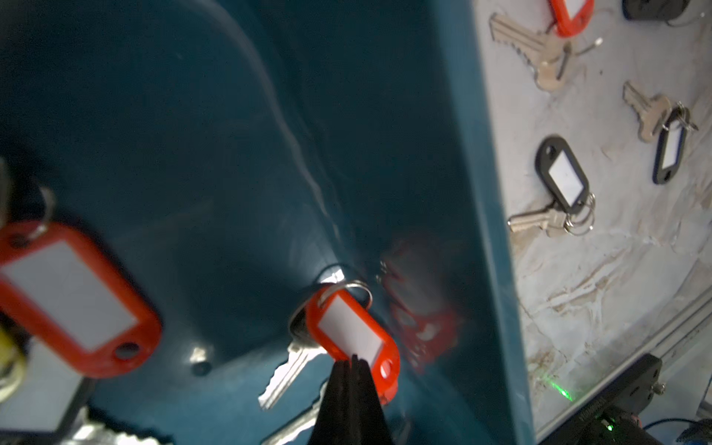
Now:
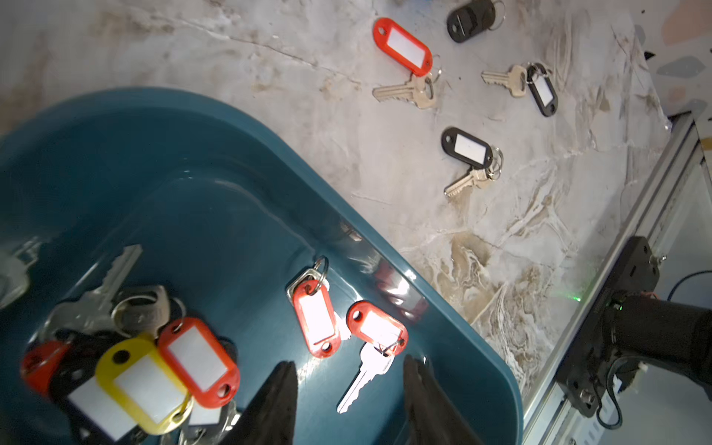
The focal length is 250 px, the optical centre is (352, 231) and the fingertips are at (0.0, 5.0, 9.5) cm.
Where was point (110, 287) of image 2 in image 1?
out of view
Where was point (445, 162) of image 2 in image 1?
[527, 182]
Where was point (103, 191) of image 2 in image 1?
out of view
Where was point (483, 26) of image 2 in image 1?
[660, 14]
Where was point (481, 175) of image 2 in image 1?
[558, 220]
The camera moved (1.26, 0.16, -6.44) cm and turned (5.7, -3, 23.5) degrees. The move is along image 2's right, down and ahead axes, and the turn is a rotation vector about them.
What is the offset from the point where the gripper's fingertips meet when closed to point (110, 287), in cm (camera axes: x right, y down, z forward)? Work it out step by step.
Same point in image 1: out of view, so can't triangulate
Depth by eye ~ 11.8 cm
Right of the camera = (x - centre x) * depth / focal length = (110 - 352) * 11.8 / 250 = -11.4 cm
Down from the camera = (y - centre y) * depth / focal length = (287 - 231) * 11.8 / 250 = 2.6 cm
From the fingertips = (right, down, depth) - fingertips = (-11.4, 2.6, 11.8) - (0.0, 5.0, 9.5) = (-11.4, -2.4, 2.3) cm
Between the fingers? no
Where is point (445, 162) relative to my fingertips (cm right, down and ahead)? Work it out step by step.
Same point in image 1: (527, 182)
Lens distortion: small
Without the rotation = (527, 182) rotated by (-5.7, 3, -23.5) degrees = (512, 137)
Parallax in x = 512 - 445 = 67 px
Pixels from centre = 512 - 352 = 160 px
Depth = (focal length * move right - pixels from centre * move ahead) / parallax = (250 * 1.26 - 160 * (-6.44)) / 67 = (315 - (-1030.4)) / 67 = 1345.4 / 67 = 20.1 cm
Right of the camera ~ 7.4 cm
Down from the camera ~ -5.1 cm
From the fingertips = (right, down, depth) - fingertips = (7.4, -5.1, 20.1) - (0.0, 5.0, 9.5) = (7.4, -10.1, 10.6) cm
Between the fingers? no
